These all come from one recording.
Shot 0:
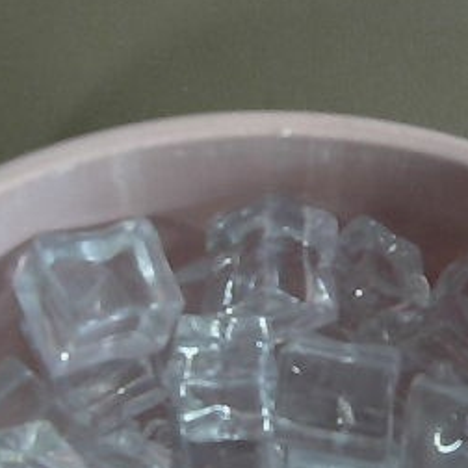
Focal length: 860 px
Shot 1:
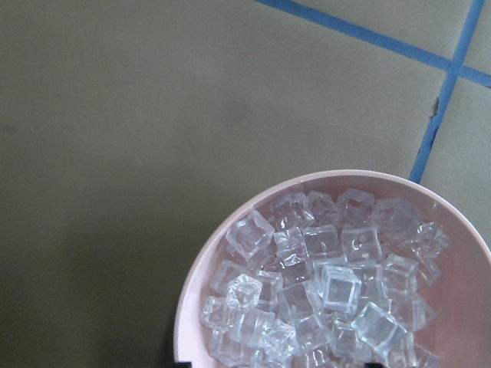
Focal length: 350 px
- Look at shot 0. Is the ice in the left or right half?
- left
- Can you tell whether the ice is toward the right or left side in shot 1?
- right
